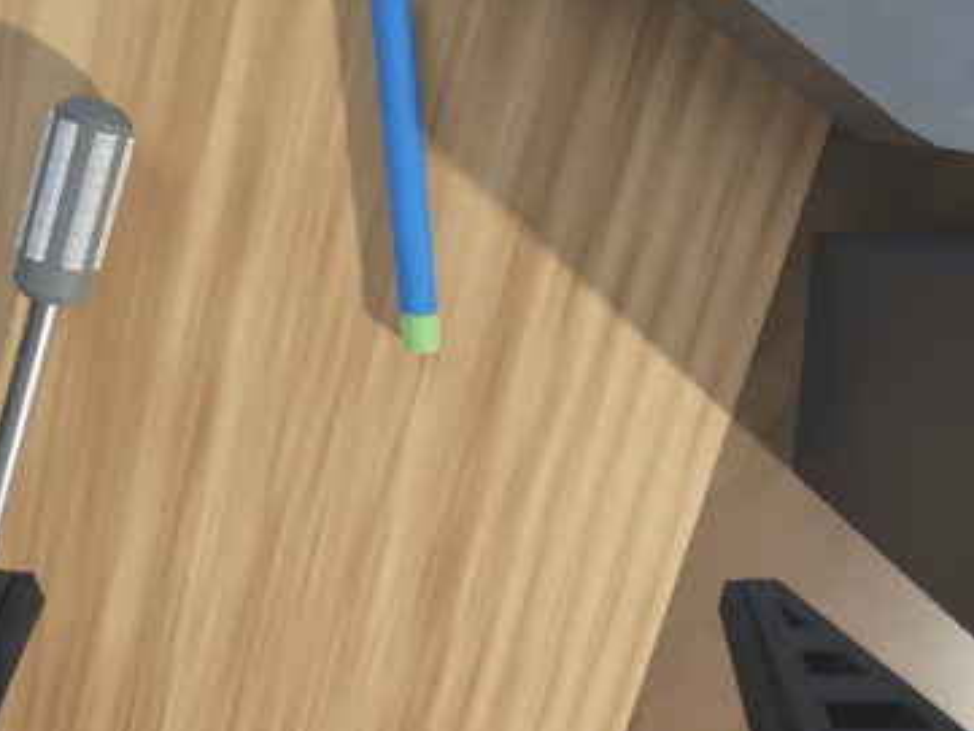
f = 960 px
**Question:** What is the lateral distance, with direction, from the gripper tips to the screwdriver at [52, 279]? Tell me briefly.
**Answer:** About 0.077 m left, I think.

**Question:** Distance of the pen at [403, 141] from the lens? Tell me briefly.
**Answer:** 0.211 m.

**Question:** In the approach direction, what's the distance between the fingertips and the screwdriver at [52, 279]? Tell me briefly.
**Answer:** Roughly 0.086 m.

